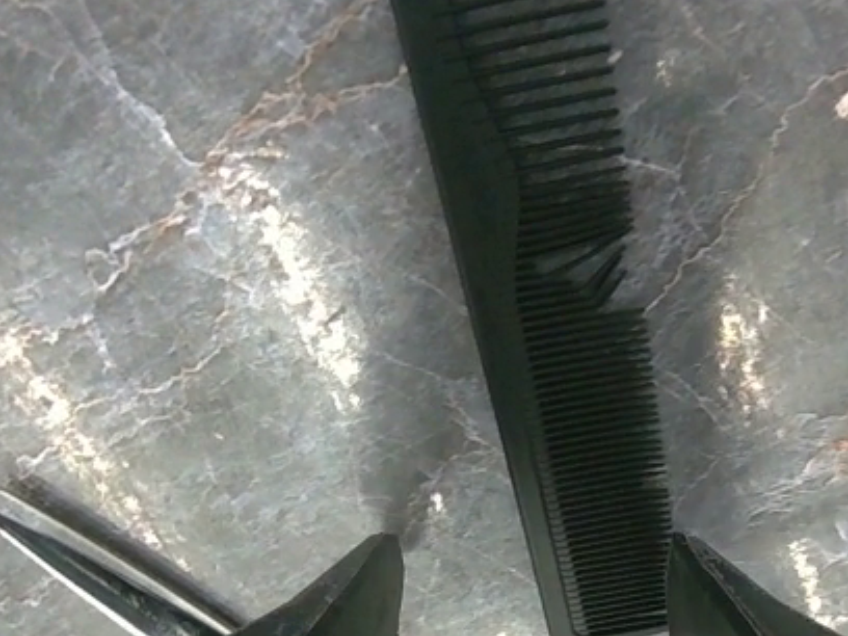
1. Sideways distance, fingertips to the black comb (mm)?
left: 4
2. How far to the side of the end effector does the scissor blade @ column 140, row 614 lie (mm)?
left: 80
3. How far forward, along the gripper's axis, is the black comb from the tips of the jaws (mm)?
33
